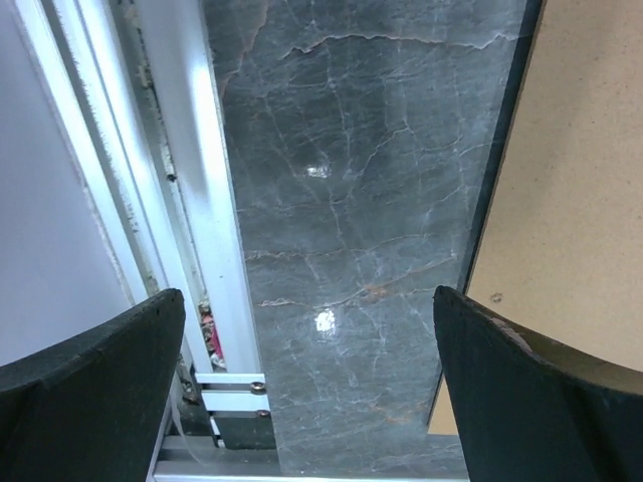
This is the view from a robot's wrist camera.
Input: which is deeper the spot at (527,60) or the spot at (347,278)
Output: The spot at (347,278).
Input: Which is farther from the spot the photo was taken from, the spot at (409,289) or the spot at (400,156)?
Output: The spot at (409,289).
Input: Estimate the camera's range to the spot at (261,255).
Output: 17.1 centimetres.
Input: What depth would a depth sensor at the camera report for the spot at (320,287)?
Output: 18.1 centimetres.
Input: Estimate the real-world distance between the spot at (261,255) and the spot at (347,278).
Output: 3.6 centimetres.
